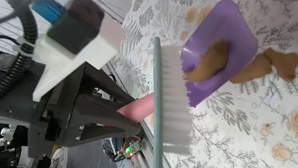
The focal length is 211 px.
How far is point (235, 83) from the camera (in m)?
0.299
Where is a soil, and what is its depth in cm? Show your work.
Location: (209, 62)
Edge pixels: (201, 56), (218, 72)
Size in pixels = √((218 - 201)² + (72 - 56)²) = 23 px
Real size ≈ 2.1 cm
Distance = focal length · real size / size in pixels = 211 · 2.1 / 23 = 19.3 cm
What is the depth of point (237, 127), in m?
0.281
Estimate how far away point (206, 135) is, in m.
0.319
